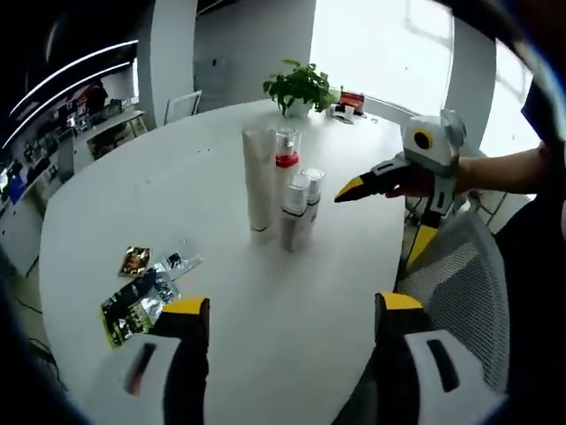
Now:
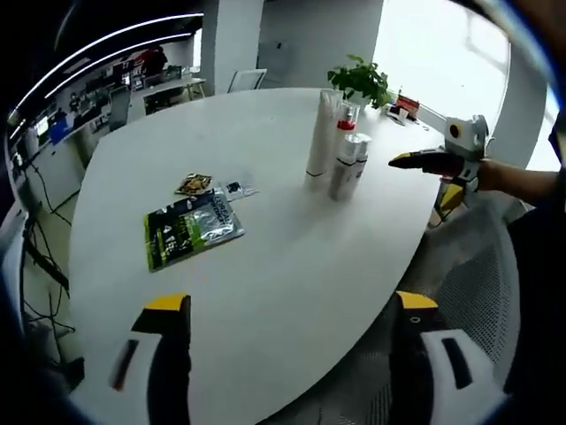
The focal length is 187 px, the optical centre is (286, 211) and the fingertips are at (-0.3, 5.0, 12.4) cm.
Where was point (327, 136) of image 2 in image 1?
[264, 184]
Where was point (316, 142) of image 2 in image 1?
[252, 193]
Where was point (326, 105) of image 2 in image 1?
[255, 146]
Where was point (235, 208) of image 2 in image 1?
[181, 289]
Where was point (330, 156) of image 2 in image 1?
[273, 203]
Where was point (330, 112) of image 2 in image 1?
[261, 152]
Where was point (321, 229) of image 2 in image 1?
[283, 291]
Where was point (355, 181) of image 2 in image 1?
[311, 224]
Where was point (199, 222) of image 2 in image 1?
[148, 313]
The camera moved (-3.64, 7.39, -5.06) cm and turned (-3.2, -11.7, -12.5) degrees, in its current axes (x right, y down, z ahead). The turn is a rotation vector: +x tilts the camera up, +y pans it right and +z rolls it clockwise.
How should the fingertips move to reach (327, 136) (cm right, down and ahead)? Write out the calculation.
Same point in image 1: (264, 184)
Lens distortion: too large to triangulate
Estimated depth ~ 28.3 cm
Right of the camera ~ 6.7 cm
Down from the camera ~ -12.2 cm
Offset = (right, down, depth) - fingertips = (6.7, -12.2, 28.3) - (-0.3, 5.0, 12.4) = (7.0, -17.2, 15.9) cm
Between the fingers? no
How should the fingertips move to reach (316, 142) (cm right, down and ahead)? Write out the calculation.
Same point in image 1: (252, 193)
Lens distortion: too large to triangulate
Estimated depth ~ 28.9 cm
Right of the camera ~ 4.8 cm
Down from the camera ~ -11.2 cm
Offset = (right, down, depth) - fingertips = (4.8, -11.2, 28.9) - (-0.3, 5.0, 12.4) = (5.1, -16.2, 16.5) cm
Between the fingers? no
